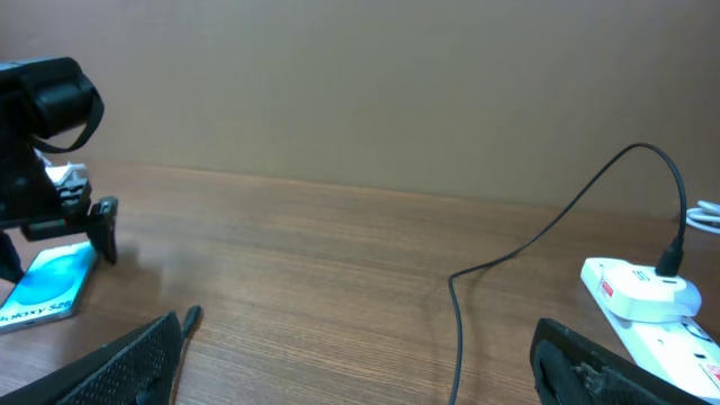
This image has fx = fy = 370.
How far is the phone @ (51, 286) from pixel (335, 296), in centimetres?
31.0 cm.
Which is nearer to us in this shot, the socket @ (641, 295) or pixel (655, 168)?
The socket @ (641, 295).
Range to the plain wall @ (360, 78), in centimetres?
57.7 cm.
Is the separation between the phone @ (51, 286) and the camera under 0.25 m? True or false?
False.
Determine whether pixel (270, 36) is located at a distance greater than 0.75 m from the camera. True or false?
False.
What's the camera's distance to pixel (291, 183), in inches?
26.3 in.
